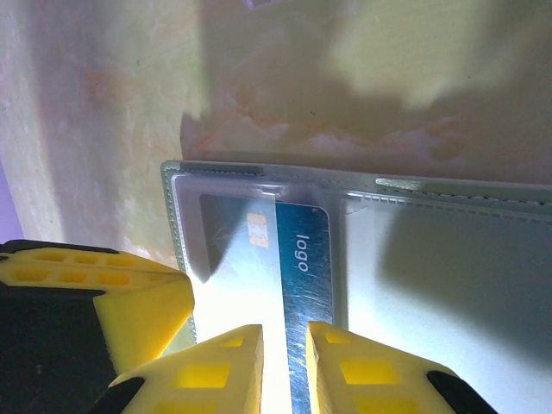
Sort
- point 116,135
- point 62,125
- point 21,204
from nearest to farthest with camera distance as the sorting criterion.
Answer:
point 116,135 < point 62,125 < point 21,204

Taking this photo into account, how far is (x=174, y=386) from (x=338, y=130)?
0.072 m

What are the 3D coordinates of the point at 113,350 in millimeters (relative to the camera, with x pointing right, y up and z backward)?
(-51, -44, -103)

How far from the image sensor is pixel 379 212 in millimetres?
81

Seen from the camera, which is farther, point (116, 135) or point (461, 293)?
point (116, 135)

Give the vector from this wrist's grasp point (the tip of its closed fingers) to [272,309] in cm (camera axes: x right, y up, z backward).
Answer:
(-0.4, 0.3, -1.6)

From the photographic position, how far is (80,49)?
19.2 centimetres

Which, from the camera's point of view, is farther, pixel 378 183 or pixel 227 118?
pixel 227 118

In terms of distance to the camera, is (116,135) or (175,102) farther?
(116,135)

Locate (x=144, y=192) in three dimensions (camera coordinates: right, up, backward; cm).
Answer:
(-7.3, 0.8, -18.3)

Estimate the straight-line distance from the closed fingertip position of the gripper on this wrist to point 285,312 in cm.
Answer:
1.3

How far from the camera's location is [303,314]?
0.332 feet

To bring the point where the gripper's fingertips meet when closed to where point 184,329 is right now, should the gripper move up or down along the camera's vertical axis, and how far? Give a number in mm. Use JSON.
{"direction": "down", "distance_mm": 34}

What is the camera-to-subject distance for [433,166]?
0.078 m

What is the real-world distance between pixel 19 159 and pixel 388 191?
431 millimetres

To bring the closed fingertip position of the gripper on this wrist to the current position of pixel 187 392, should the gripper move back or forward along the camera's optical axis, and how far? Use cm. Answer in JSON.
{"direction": "back", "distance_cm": 3.4}

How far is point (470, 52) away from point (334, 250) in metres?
0.054

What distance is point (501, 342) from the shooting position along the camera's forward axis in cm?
7.2

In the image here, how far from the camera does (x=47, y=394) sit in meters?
0.097

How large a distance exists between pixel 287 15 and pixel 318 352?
0.088 m

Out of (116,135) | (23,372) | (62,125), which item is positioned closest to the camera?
(23,372)

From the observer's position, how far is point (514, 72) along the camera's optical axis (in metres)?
0.064

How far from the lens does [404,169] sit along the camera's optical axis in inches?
3.26

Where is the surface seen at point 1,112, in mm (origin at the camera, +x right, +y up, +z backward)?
(-309, 106, -370)

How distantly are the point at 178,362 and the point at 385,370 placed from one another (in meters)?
0.043

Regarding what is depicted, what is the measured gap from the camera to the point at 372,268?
85mm

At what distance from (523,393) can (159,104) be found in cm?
15.9
